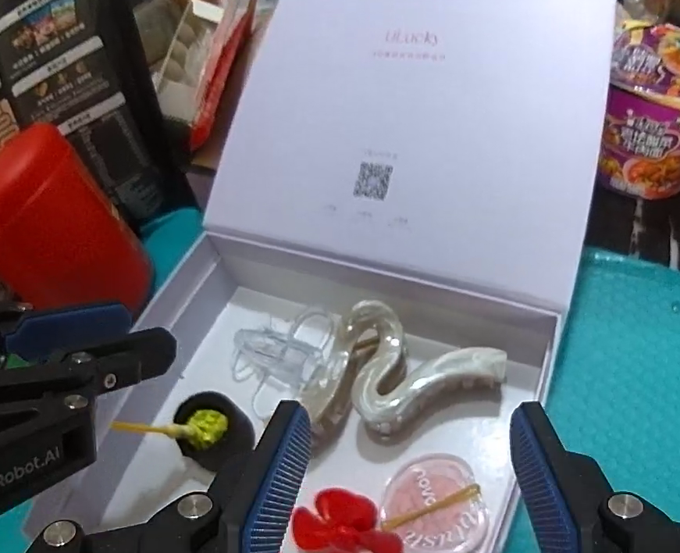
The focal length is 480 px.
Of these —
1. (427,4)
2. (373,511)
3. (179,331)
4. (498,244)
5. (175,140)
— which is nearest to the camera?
(373,511)

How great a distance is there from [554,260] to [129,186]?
32.0 centimetres

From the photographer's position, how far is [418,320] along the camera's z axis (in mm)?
261

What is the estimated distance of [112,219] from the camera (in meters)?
0.32

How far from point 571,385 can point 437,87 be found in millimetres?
177

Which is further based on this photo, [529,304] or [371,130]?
[371,130]

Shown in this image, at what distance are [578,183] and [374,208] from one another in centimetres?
10.4

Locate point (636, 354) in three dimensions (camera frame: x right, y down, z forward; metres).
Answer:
(0.165, 0.044, 0.230)

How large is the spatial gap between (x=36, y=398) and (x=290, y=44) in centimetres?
25.7

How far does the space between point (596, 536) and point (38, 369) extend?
143 millimetres

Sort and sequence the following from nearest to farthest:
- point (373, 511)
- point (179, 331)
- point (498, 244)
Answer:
point (373, 511)
point (498, 244)
point (179, 331)

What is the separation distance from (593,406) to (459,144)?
0.15 meters

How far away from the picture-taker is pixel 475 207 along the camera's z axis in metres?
0.22

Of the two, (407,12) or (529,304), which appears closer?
(529,304)

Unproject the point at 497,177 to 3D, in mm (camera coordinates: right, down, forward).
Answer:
(76, -48, 221)

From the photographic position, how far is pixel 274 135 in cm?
28.1

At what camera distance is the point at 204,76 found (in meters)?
0.32

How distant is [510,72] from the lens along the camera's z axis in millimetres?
222

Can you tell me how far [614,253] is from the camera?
0.28 meters

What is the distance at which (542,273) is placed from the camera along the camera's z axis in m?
0.21

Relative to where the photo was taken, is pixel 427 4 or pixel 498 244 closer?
pixel 498 244

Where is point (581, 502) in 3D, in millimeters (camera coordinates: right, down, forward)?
(41, 40, 70)

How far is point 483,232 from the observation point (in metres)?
0.22
